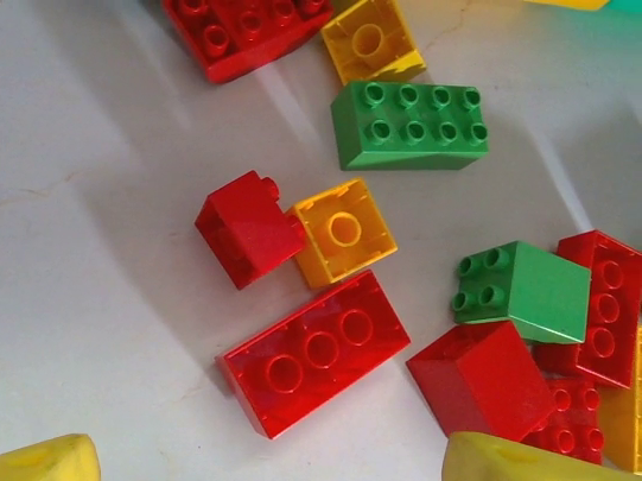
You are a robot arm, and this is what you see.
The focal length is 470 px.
[request] To put a marker next to the green brick near x=516, y=282 on the side farthest from the yellow brick near x=348, y=232, should it go on the left or right of the green brick near x=516, y=282 in the photo?
[reply] right
[request] To make space for a caption beside the green brick near x=516, y=282, away from the yellow brick near x=348, y=232, should the image be padded on the left or right edge?
[reply] right
